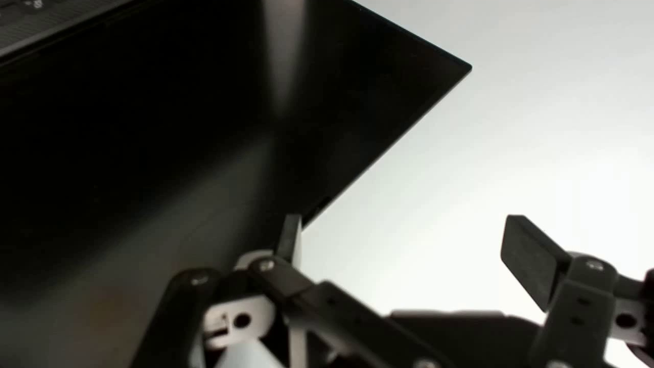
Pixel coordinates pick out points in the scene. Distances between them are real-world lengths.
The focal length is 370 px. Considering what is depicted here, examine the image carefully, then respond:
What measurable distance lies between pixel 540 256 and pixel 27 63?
1.047 ft

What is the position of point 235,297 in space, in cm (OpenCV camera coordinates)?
(-2.8, 3.3, 11.1)

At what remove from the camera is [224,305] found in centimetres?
10.8

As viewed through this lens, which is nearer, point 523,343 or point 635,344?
point 523,343

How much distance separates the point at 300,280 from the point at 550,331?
61 millimetres

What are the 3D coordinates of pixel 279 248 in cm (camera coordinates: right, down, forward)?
(-1.7, 2.2, 12.8)

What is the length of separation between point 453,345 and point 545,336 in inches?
0.75

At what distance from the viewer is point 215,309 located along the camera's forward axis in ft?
0.34

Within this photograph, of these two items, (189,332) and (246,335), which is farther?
(246,335)

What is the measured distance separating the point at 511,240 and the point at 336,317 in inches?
3.82

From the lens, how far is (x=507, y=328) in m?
0.09

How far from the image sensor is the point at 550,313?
0.287 ft

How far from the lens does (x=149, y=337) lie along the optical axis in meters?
0.09

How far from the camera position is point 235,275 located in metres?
0.12

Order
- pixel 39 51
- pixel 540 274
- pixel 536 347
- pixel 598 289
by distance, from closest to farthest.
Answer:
pixel 536 347, pixel 598 289, pixel 540 274, pixel 39 51

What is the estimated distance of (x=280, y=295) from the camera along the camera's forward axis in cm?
9.9

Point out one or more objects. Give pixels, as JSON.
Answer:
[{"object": "dark screen", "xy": [168, 128]}]

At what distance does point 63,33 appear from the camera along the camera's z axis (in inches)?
10.04
